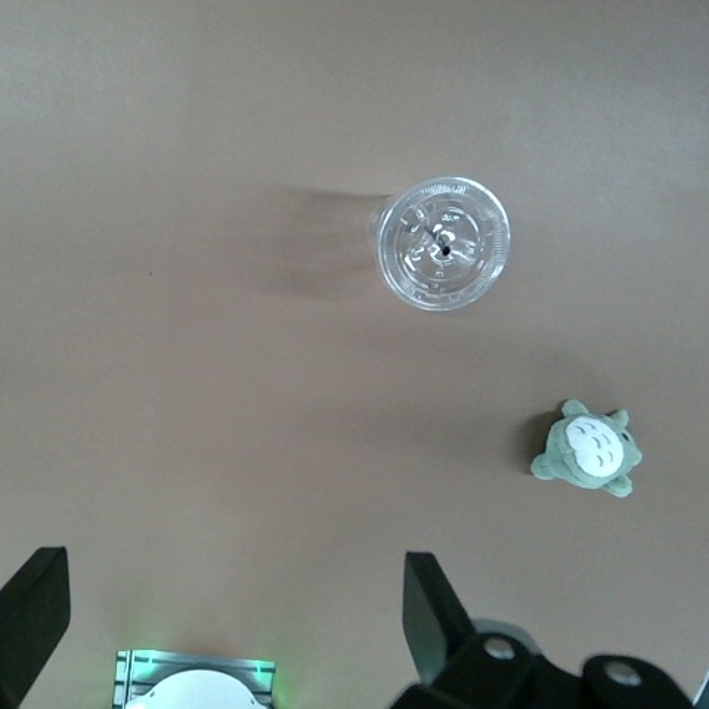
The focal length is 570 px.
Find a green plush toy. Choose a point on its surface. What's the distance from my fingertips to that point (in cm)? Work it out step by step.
Where the fingertips would meet: pixel (242, 564), depth ≈ 16.4 cm
Green plush toy: pixel (593, 451), depth ≈ 57.1 cm
Forward = object depth − fingertip depth = 57.1 − 16.4 = 40.7 cm
Right of the fingertips ≈ 32.6 cm
Down from the fingertips ≈ 3.5 cm
Straight-line distance = √(forward² + right² + down²) = √(40.7² + 32.6² + 3.5²) = 52.3 cm
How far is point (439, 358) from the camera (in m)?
0.601
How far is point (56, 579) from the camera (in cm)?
14.4
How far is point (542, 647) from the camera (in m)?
0.731
